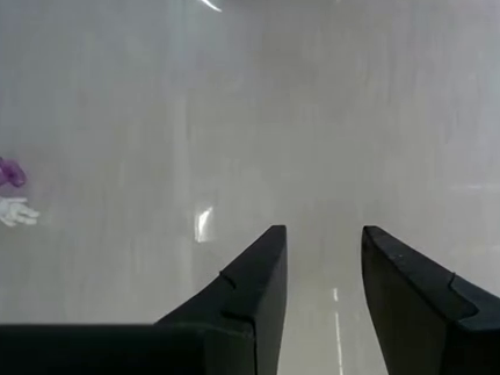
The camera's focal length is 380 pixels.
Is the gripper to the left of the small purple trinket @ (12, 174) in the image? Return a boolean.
false
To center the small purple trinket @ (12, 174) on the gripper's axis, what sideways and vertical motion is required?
left: 20.1 cm / down: 2.6 cm
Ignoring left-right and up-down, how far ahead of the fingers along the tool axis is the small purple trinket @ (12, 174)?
14.1 cm
